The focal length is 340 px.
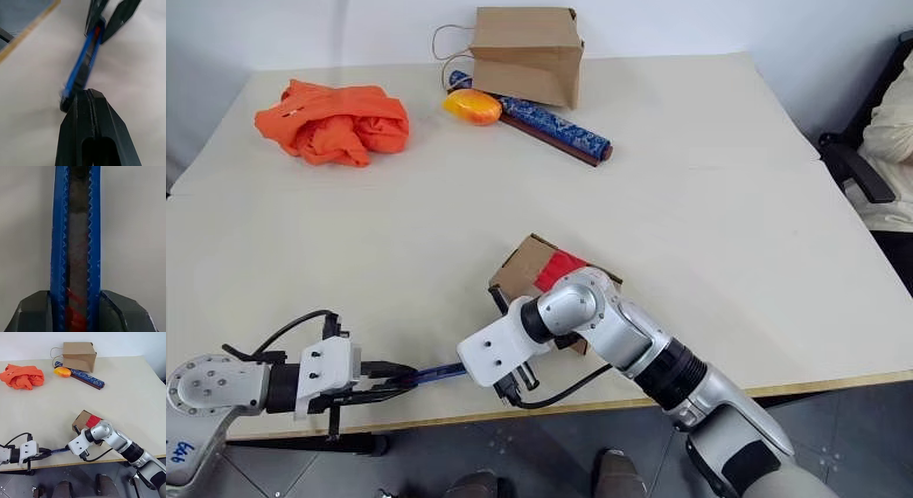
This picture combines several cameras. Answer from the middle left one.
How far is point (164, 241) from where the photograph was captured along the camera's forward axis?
0.119 metres

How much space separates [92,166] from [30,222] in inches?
1.11

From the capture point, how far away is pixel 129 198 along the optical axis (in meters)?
0.127

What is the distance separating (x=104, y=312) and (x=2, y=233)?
50mm

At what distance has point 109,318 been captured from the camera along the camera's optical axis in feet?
0.262

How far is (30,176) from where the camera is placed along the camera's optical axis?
126 millimetres

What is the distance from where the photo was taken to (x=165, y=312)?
4.25 inches

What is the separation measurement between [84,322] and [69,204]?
38 millimetres

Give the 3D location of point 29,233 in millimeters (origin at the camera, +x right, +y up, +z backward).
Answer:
(-19, 5, -116)

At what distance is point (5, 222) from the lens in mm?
117

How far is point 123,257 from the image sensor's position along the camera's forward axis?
0.116m

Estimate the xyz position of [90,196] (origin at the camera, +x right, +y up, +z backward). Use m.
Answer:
(0.002, 0.016, -0.105)

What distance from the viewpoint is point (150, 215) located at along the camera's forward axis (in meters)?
0.123

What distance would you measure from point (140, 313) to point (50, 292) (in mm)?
28

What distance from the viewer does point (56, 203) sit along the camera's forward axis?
10.6 centimetres

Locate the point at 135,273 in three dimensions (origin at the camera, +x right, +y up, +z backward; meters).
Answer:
(0.017, -0.008, -0.113)
